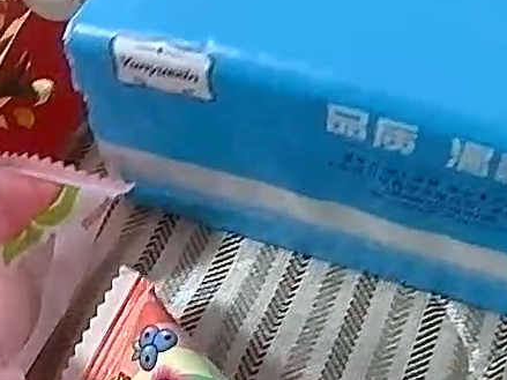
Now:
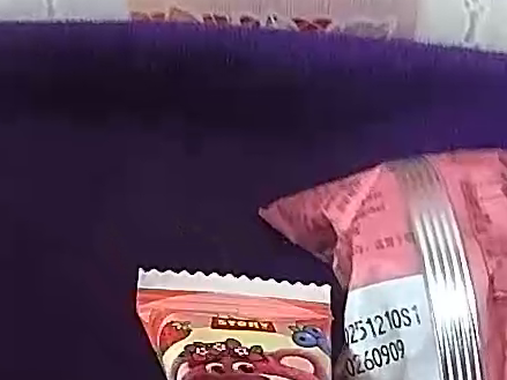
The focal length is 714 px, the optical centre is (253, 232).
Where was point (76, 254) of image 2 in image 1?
out of view
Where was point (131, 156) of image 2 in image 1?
out of view
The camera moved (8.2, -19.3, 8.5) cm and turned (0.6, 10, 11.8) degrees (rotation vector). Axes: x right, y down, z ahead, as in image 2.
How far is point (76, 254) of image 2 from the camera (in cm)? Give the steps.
Match in image 1: out of view, so can't triangulate
Depth ≈ 19.0 cm
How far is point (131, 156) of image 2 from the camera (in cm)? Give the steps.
Match in image 1: out of view, so can't triangulate
Depth ≈ 20.6 cm
